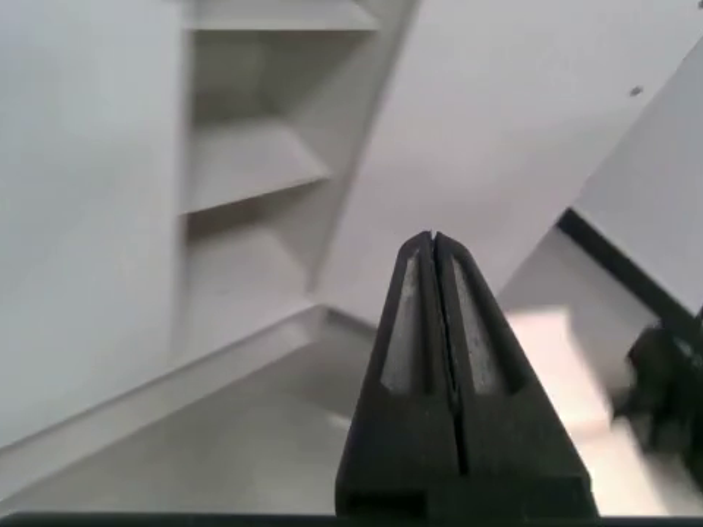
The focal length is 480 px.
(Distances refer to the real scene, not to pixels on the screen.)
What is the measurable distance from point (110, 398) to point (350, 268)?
0.339m

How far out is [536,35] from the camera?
1.700 ft

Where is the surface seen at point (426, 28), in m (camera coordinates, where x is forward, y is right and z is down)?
(0.487, 0.078, -0.244)

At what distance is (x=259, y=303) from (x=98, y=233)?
0.265 m

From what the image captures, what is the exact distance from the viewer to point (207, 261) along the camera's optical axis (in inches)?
25.53

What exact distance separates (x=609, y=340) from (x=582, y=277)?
0.216 m

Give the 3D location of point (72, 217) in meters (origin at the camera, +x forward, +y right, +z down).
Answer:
(0.396, -0.222, -0.037)

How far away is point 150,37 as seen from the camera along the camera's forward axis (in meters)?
0.356

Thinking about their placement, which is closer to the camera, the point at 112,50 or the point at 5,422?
the point at 112,50

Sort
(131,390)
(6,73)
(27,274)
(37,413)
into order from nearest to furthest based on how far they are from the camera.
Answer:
1. (6,73)
2. (27,274)
3. (37,413)
4. (131,390)

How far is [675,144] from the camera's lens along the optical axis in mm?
1141

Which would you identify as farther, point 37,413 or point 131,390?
point 131,390

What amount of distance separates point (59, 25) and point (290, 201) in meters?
0.376

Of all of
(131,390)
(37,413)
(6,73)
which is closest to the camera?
(6,73)

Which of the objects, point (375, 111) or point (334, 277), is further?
point (334, 277)

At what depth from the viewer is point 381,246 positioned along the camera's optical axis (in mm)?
679

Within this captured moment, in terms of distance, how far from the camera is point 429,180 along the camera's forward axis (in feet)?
2.041

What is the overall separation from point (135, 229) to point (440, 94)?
1.150 feet

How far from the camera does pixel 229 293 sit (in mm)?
636

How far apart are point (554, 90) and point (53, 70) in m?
0.521

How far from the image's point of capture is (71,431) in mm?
565

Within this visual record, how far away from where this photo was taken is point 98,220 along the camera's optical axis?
41.4 centimetres

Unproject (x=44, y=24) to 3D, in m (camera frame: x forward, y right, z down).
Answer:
(0.309, -0.189, -0.148)
